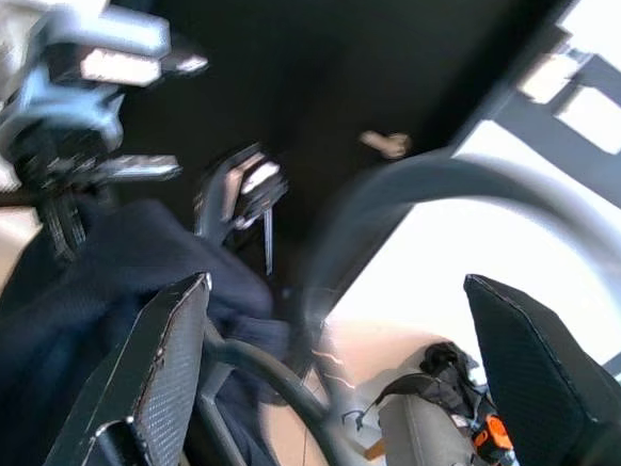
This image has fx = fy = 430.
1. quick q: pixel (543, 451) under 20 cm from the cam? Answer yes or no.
yes
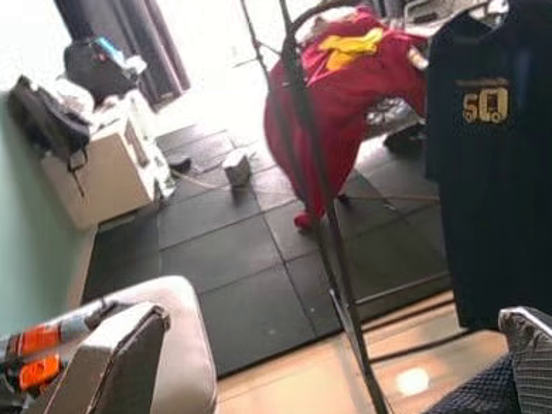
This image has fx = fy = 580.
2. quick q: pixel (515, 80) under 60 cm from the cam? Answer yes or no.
no
